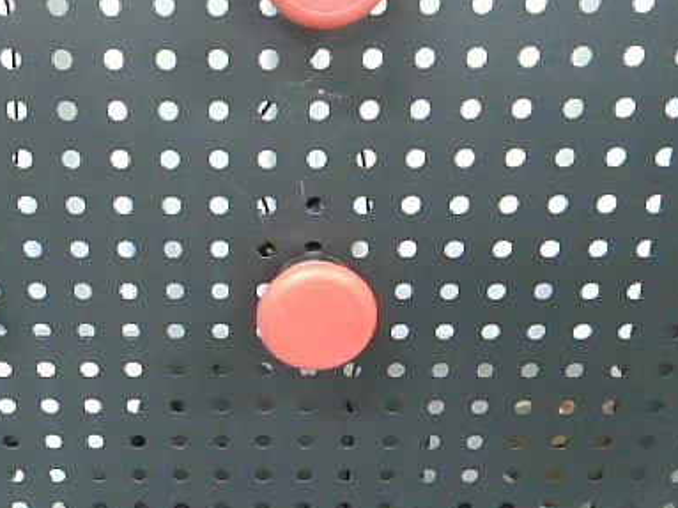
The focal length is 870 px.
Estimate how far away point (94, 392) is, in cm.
31.9
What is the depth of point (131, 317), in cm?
30.6
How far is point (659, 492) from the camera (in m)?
0.338
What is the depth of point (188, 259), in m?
0.296
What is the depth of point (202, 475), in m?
0.335
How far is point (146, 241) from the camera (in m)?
0.294
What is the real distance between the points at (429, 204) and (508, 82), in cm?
4.5
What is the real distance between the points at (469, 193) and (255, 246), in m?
0.072
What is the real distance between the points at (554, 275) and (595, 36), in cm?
7.9
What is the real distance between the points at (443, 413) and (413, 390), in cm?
1.6
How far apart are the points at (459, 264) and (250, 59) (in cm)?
9.8
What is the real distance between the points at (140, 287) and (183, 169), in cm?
4.5
